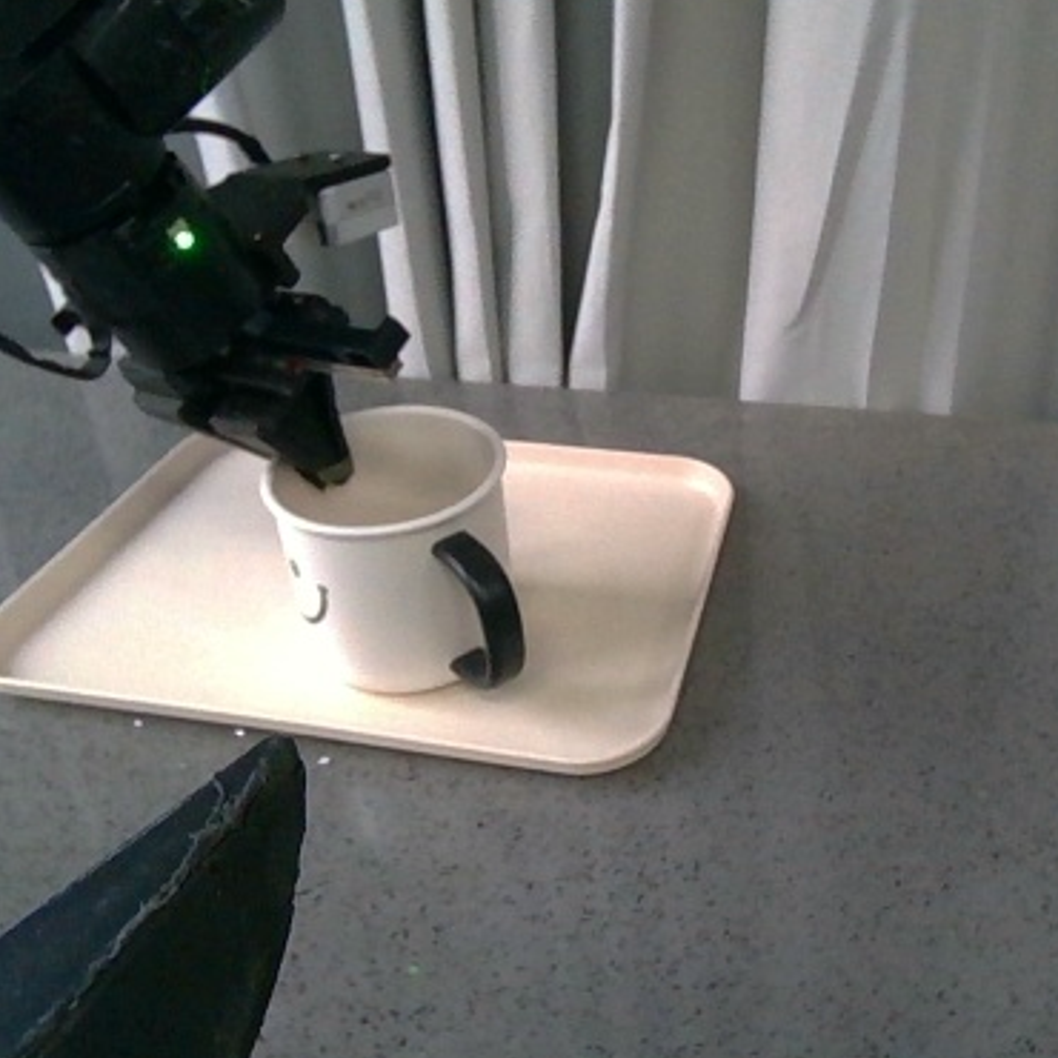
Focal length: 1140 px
(1) Before I go further, how long is the mug seen at (401, 550)?
Solution: 5 inches.
(2) I need the width of the mug seen at (401, 550).
Solution: 3 inches.
(3) Give me the range from the camera to the handle seen at (464, 556).
Solution: 17 inches.
